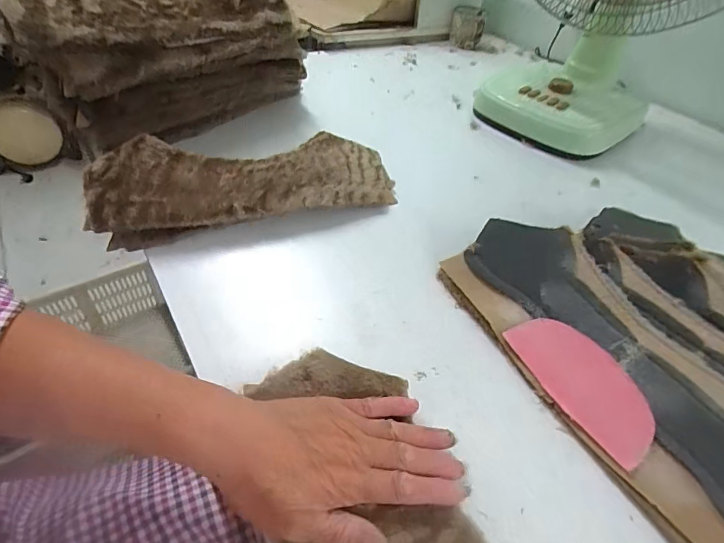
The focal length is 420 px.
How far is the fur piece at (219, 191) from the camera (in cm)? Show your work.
Endpoints: (85, 203), (377, 151)
True size ≈ 36.2 cm
Size in pixels = √((377 - 85)² + (203 - 151)²) = 297 px
Distance from the camera = focal length × true size / size in pixels = 420 × 36.2 / 297 = 51.2 cm
